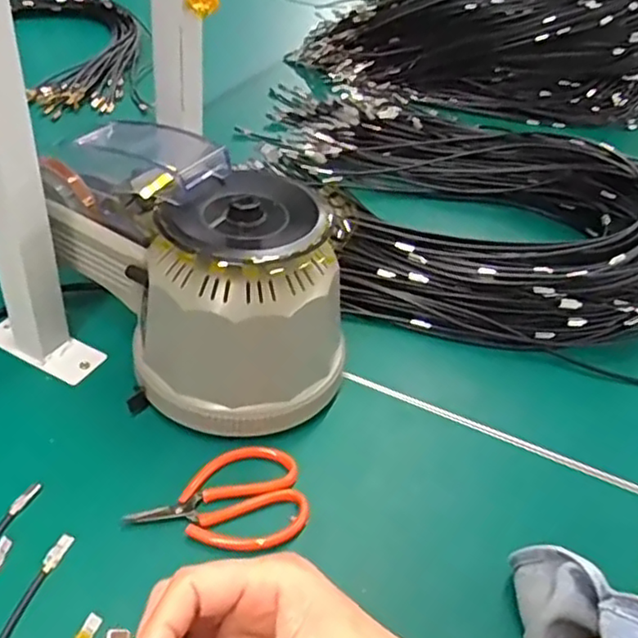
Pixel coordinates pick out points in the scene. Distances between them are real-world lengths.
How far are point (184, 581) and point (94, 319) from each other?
1.111 feet

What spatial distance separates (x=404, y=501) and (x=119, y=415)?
215 millimetres

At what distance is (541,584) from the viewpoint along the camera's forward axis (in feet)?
1.232

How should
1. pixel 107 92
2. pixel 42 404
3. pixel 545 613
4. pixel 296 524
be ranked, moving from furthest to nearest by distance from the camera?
pixel 107 92
pixel 42 404
pixel 296 524
pixel 545 613

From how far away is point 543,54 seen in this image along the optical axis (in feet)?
3.158

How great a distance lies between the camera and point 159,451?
1.464ft

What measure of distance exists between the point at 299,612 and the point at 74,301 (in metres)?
0.391

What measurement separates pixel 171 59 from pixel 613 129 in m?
0.766

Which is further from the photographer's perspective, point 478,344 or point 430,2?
point 430,2

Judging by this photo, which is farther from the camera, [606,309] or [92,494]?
[606,309]

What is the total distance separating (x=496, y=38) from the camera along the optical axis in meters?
0.973

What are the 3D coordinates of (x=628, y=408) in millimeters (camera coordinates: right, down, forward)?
(258, 75, 555)

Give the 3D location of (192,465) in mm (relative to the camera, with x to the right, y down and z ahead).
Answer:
(-87, 100, 440)

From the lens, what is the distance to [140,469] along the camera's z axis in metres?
0.434

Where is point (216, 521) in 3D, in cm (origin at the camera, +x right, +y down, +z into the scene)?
(-6.5, 12.8, 40.7)

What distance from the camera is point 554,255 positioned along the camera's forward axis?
0.596m

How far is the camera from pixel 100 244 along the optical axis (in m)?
0.472

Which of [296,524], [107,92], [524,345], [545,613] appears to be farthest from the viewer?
[107,92]

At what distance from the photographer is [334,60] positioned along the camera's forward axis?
1060 mm

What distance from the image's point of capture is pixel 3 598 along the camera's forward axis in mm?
360

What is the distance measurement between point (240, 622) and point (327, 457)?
0.225 m

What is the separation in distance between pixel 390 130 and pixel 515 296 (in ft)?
1.175

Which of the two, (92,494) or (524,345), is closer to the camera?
(92,494)
